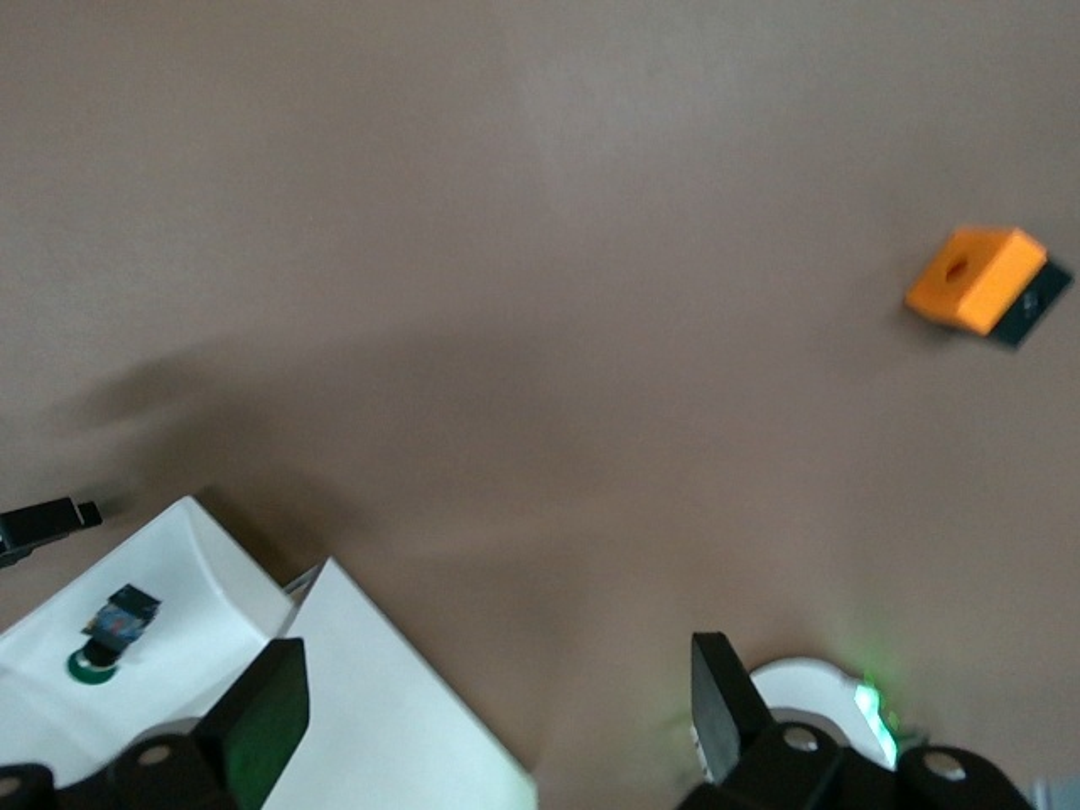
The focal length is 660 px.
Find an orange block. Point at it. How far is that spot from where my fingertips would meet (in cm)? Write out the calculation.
Where the fingertips would meet: at (501, 645), depth ≈ 16.4 cm
Orange block: at (979, 279), depth ≈ 49.9 cm
Ahead = object depth - fingertip depth = 49.9 - 16.4 = 33.5 cm
Right of the fingertips ≈ 34.7 cm
Down from the fingertips ≈ -15.9 cm
Straight-line distance = sqrt(ahead^2 + right^2 + down^2) = sqrt(33.5^2 + 34.7^2 + (-15.9)^2) = 50.8 cm
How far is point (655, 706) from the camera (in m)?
0.702
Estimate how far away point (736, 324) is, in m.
0.579
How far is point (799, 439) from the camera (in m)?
0.614
